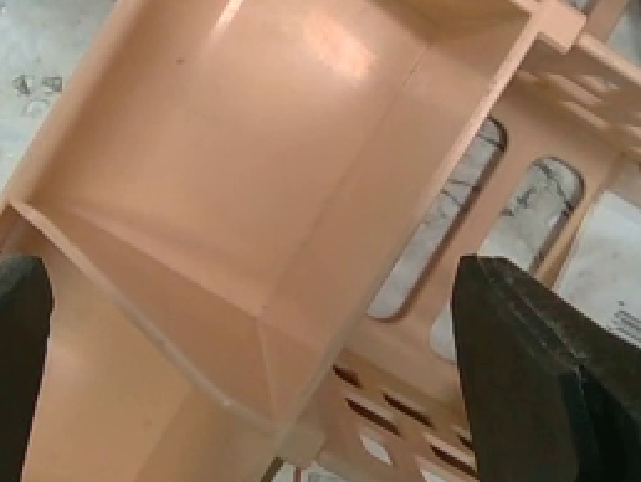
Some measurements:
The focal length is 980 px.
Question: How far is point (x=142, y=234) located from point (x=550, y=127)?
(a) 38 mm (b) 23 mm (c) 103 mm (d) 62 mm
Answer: (c)

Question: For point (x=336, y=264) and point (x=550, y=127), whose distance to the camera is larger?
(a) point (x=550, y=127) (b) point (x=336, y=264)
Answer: (a)

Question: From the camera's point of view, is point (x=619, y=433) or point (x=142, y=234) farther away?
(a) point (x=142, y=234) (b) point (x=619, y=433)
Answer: (a)

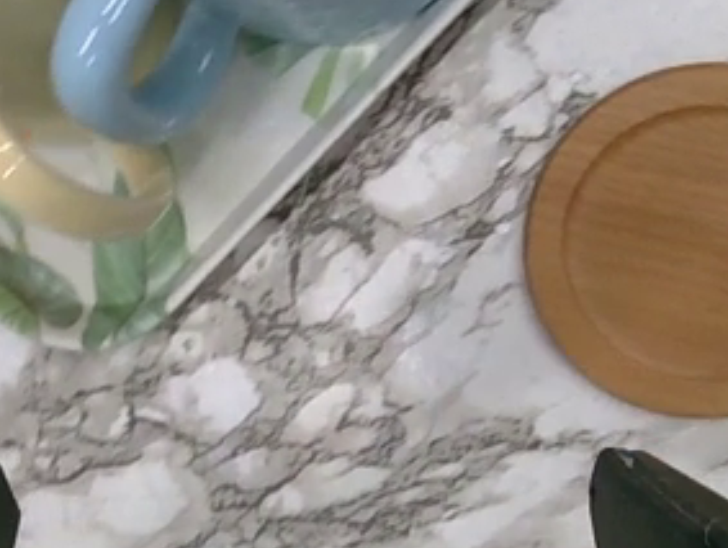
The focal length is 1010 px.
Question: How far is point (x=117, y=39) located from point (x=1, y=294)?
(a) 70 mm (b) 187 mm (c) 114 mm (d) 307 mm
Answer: (c)

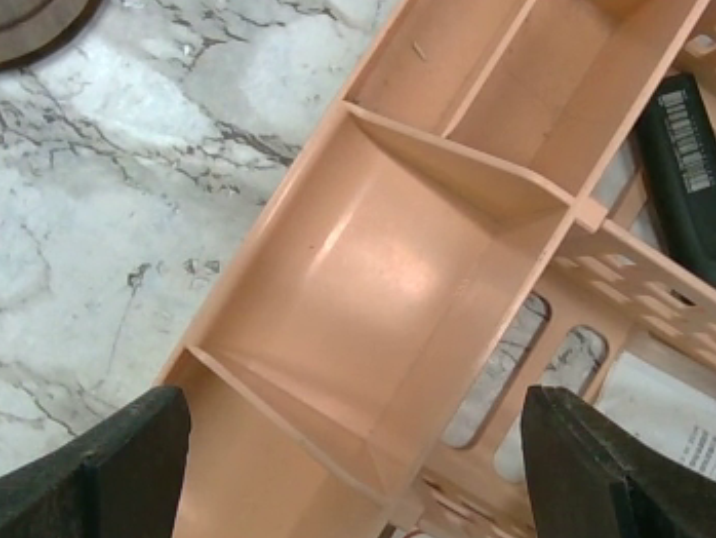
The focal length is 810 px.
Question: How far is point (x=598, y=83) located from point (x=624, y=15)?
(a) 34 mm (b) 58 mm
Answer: (a)

